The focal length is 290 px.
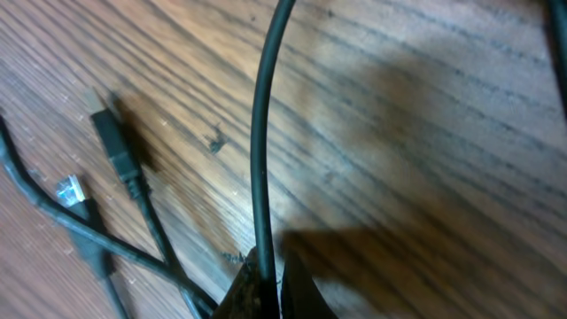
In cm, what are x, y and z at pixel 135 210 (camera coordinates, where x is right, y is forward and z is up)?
(-6.5, 12.8, -2.4)

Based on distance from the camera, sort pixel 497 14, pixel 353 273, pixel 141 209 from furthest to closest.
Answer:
pixel 141 209 > pixel 353 273 > pixel 497 14

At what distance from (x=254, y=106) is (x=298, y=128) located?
0.02m

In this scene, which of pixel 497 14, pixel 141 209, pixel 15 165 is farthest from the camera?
pixel 15 165

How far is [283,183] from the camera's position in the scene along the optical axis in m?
0.10

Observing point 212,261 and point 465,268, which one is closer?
point 465,268

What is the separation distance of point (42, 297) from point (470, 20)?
23.4cm

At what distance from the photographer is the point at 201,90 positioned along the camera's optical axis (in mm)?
109

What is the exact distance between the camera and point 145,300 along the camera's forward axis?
0.435ft

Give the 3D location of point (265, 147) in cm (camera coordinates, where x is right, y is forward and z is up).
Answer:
(-0.5, 8.6, 0.3)

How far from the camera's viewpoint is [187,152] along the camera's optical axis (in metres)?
0.11

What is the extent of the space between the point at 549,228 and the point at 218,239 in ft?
0.34

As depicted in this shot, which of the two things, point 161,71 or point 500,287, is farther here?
point 161,71

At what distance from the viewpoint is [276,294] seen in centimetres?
7.3

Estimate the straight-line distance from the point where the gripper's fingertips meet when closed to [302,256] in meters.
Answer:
0.01

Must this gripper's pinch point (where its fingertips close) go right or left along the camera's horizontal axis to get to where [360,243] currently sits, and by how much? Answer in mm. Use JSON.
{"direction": "right", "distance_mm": 26}

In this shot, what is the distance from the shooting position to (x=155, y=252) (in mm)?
127

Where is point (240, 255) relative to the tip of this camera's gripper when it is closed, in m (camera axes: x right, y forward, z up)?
(-0.016, 0.017, -0.003)

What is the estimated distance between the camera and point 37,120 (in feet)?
0.47

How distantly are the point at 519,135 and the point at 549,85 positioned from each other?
1.4cm

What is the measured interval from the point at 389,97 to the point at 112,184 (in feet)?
0.40

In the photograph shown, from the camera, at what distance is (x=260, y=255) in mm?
80

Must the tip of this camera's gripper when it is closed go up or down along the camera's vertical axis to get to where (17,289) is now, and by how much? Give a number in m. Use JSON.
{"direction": "down", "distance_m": 0.042}

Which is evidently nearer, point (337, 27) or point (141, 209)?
point (337, 27)

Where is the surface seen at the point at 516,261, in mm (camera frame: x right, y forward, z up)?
(66, 80, -29)

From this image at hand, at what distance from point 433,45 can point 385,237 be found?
0.194 feet

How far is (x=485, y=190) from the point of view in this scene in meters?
0.08
